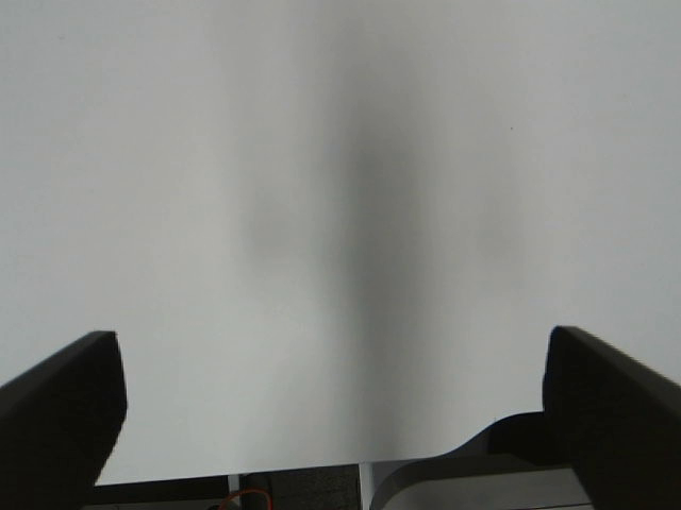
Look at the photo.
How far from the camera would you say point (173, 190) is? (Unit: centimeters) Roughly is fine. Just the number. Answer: 32
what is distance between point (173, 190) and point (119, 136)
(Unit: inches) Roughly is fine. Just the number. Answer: 2
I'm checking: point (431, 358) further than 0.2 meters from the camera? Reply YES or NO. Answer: YES
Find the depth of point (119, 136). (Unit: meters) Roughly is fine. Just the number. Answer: 0.31
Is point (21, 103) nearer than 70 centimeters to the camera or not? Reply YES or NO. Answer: YES
